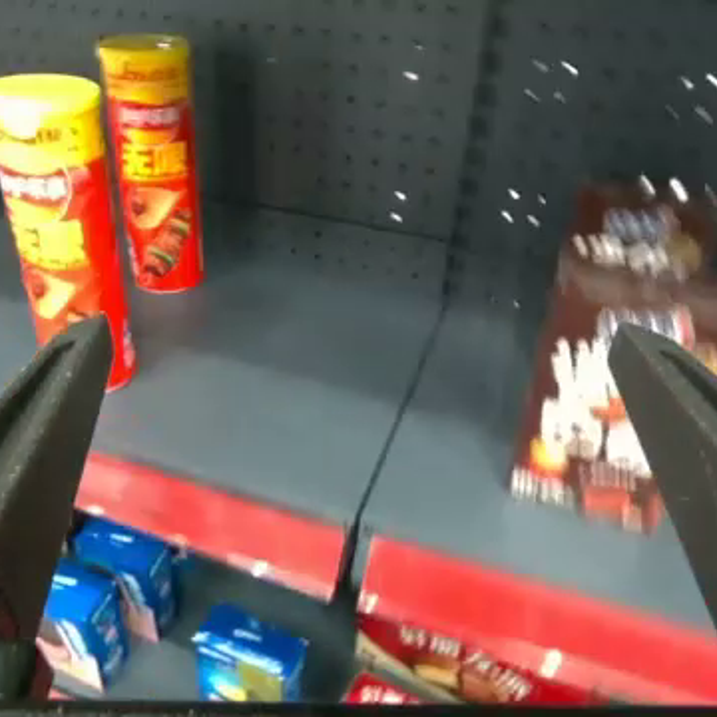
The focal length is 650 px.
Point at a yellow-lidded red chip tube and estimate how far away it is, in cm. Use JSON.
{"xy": [54, 220], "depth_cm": 39.7}
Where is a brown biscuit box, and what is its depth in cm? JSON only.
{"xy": [576, 395], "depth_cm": 36.2}
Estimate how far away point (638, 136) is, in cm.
51.3
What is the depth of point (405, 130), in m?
0.567
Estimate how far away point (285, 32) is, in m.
0.564
